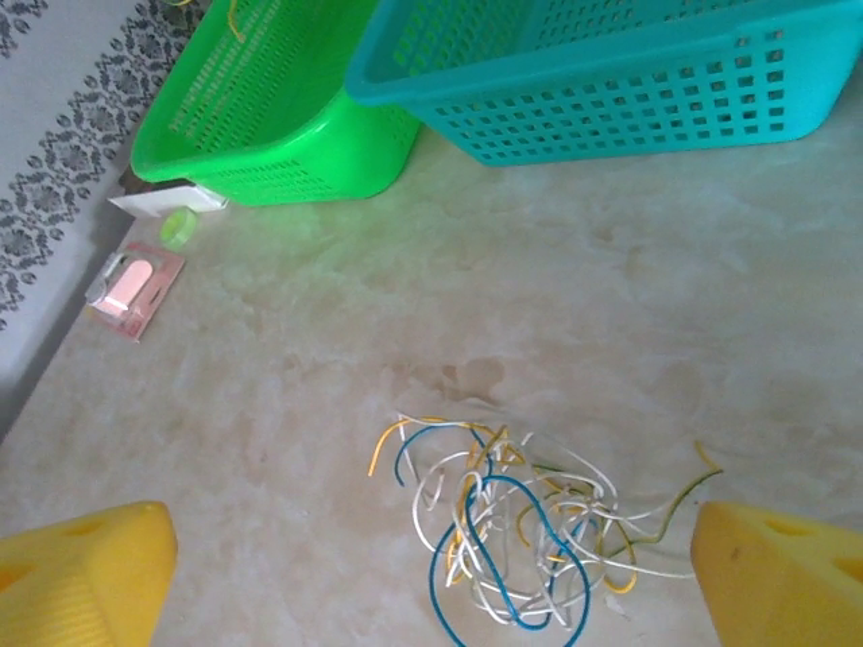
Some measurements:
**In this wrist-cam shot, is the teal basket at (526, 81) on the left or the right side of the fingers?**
Horizontally, the teal basket at (526, 81) is offset from the gripper to the right.

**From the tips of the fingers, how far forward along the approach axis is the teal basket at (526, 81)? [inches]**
The forward distance from the fingertips along the gripper's axis to the teal basket at (526, 81) is 7.3 in.

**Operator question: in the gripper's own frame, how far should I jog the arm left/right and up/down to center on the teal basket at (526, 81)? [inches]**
The in-plane displacement from the gripper axis to the teal basket at (526, 81) amounts to 1.6 in to the right and 2.7 in up.

